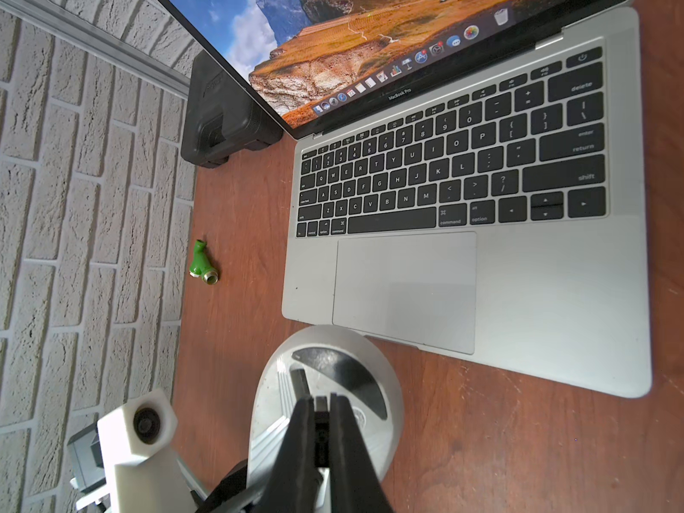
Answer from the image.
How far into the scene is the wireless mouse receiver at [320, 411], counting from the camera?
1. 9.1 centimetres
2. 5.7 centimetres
1.
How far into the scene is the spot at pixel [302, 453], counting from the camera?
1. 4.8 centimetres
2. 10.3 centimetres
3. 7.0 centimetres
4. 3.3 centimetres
3.
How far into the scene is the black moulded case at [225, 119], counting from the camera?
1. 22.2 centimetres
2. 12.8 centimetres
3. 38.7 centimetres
3.
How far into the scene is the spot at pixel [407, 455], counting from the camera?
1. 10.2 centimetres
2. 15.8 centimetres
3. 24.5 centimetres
3.
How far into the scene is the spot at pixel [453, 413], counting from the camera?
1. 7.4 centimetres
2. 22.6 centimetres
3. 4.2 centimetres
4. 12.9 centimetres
2.
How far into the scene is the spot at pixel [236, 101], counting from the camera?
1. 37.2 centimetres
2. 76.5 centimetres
1.
